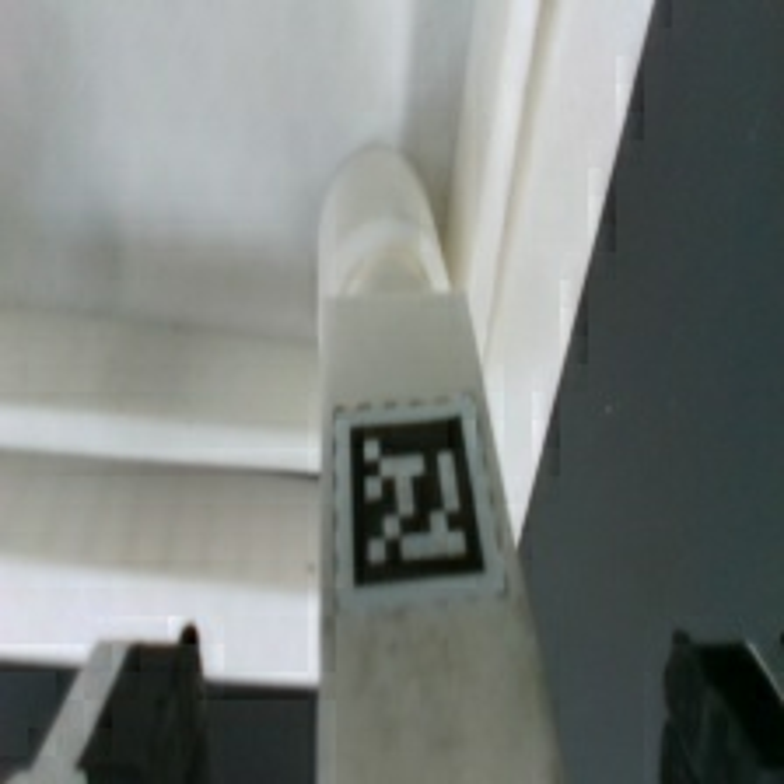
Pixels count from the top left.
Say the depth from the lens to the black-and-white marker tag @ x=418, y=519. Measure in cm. 9.1 cm
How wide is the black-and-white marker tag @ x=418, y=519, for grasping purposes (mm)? 26 mm
